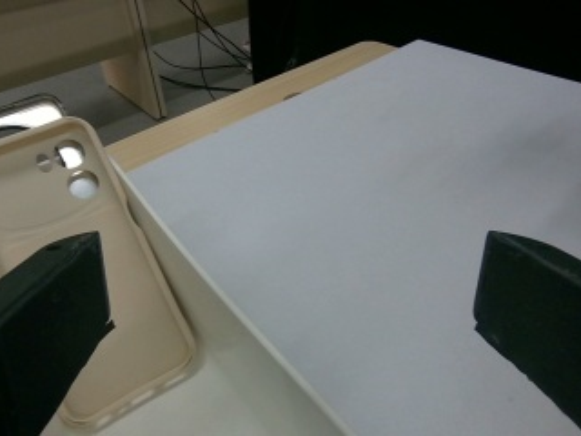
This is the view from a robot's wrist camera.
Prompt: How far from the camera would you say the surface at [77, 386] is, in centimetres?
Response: about 21.1 cm

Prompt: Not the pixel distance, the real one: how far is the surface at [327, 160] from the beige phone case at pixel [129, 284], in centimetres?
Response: about 24.2 cm

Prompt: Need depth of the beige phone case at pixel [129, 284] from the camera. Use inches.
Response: about 9.1 in

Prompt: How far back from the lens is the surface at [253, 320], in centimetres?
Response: about 26.9 cm

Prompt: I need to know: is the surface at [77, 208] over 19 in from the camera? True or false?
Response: false

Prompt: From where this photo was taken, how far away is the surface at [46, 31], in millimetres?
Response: about 1313 mm

